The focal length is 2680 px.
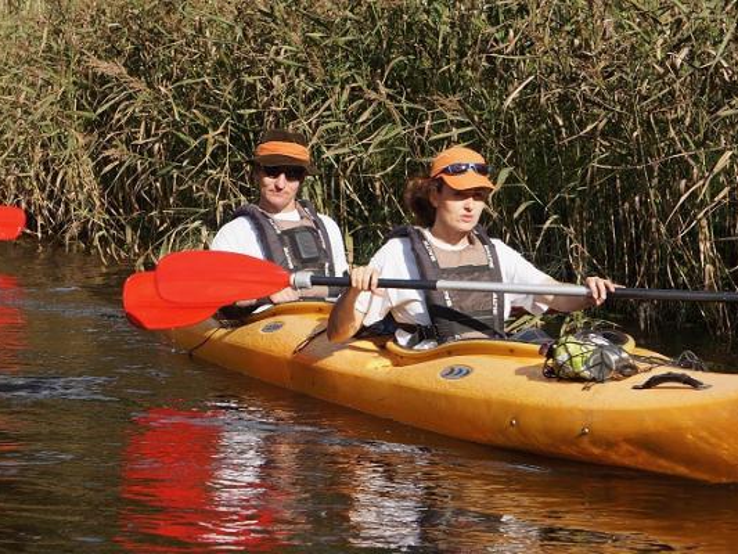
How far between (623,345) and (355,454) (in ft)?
3.39

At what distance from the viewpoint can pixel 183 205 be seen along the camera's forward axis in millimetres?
15698

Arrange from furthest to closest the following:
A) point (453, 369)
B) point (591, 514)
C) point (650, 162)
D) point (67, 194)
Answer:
point (67, 194) → point (650, 162) → point (453, 369) → point (591, 514)

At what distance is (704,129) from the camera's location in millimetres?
11519

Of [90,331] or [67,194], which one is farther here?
[67,194]

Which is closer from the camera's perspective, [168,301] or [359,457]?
[359,457]

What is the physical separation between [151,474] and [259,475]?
35 cm

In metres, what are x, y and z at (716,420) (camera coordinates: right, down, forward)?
(1.06, 0.44, 8.19)

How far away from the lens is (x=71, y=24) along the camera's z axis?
16.9 meters

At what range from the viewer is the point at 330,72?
1369cm

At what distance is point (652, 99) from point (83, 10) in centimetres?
613

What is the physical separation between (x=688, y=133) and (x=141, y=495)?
4388 millimetres

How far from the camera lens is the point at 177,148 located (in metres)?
15.5

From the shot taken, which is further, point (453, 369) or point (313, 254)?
point (313, 254)

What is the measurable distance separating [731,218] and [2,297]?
16.4 feet

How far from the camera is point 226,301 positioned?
427 inches

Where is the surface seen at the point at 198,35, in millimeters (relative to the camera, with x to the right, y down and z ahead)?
(-959, -1361, 15086)

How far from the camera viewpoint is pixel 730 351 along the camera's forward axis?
12.0 metres

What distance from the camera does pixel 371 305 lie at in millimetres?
10146

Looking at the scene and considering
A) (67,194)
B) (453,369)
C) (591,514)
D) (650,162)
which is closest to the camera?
(591,514)

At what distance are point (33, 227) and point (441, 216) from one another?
9152 mm

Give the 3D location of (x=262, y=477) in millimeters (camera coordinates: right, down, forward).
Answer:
(-342, 643, 8602)

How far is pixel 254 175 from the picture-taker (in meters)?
13.9
